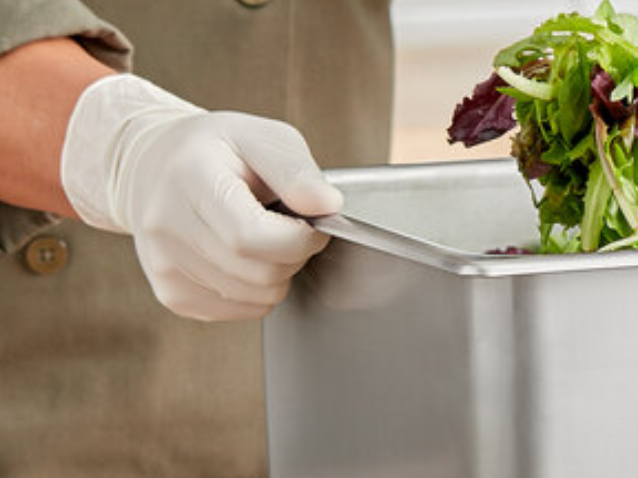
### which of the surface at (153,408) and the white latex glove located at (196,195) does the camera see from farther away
surface at (153,408)

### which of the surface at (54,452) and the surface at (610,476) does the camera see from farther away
surface at (54,452)

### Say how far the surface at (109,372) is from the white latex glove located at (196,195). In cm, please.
62

